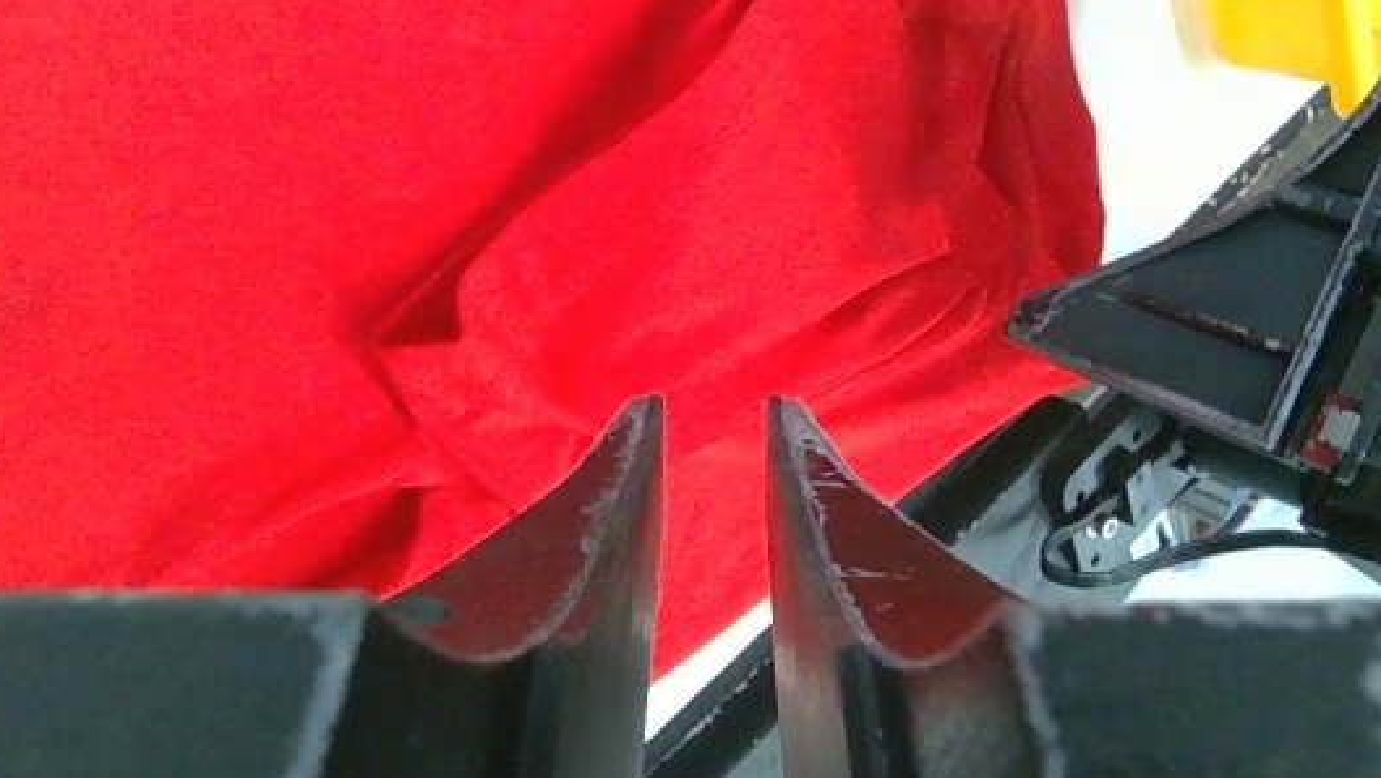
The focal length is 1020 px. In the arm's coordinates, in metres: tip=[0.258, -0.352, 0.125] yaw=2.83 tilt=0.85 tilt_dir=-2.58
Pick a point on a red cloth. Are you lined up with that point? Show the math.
Red cloth: pixel (317, 178)
Spot straight below the gripper: (460, 282)
Gap right in the picture ≈ -0.025 m
Gap up in the picture ≈ 0.023 m
Picture right, in the arm's axes = (cos(yaw), sin(yaw)) = (cos(2.83), sin(2.83)) = (-0.952, 0.307)
Picture up, in the arm's axes = (-sin(yaw), cos(yaw)) = (-0.307, -0.952)
Move = gap right × picture right + gap up × picture up = -0.025 × (-0.952, 0.307) + 0.023 × (-0.307, -0.952) = (0.017, -0.030) m
New position = tip + move = (0.258, -0.352) + (0.017, -0.030) = (0.275, -0.382) m
Distance to move = √(0.017² + (-0.030)²) = 0.034 m
Lined up (within 0.02 m)? 0.034 ≥ 0.02, so no
